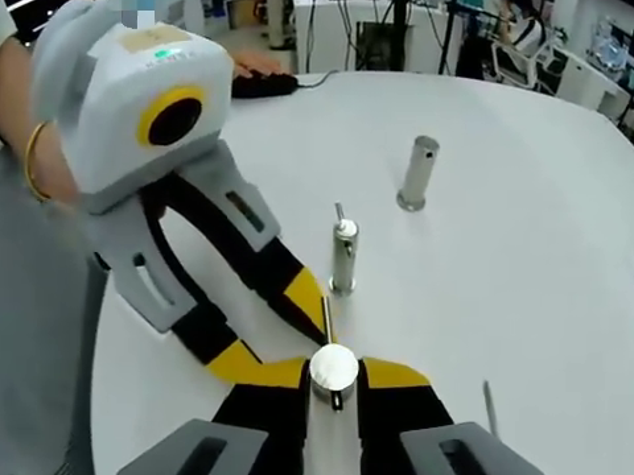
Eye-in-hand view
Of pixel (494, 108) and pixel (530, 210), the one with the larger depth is pixel (494, 108).
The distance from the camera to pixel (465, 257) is 20.0 cm.
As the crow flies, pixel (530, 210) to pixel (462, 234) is 10.2 cm.
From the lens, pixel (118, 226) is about 9.6 cm away.
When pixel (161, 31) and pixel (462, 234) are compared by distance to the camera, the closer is pixel (161, 31).
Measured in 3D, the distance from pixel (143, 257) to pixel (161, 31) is 9.2 cm.
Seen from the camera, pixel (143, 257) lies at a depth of 10.2 cm.
